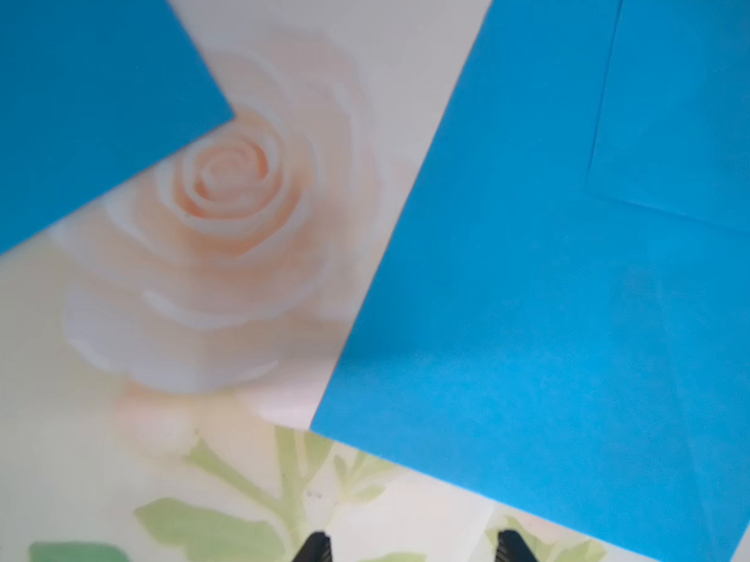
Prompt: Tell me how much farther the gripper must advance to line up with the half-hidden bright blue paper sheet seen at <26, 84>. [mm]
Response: 56

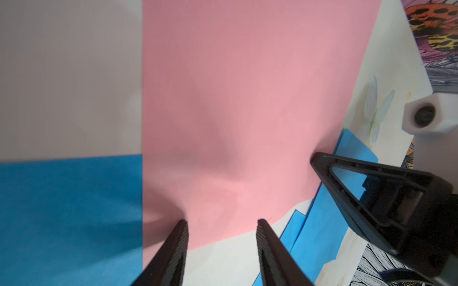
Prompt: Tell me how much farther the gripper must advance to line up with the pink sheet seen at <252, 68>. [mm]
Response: 31

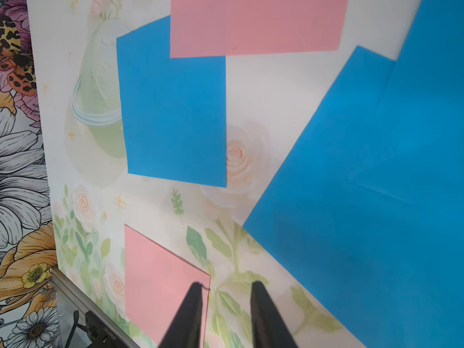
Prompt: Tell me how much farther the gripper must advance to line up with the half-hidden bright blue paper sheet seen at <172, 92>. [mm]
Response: 214

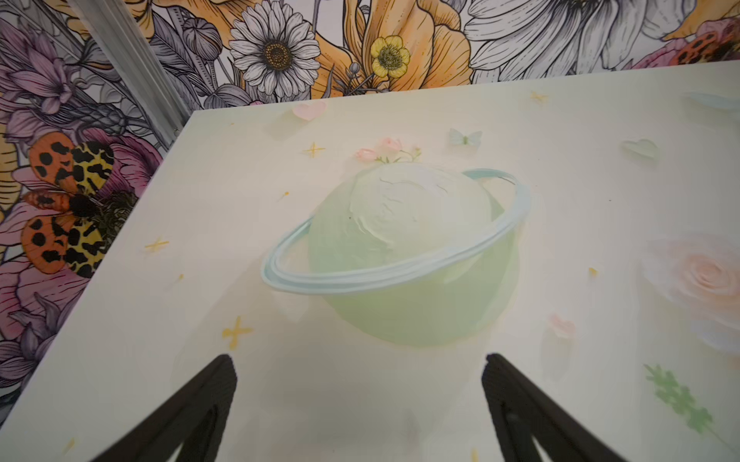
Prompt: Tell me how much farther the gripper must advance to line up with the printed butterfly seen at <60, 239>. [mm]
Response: 154

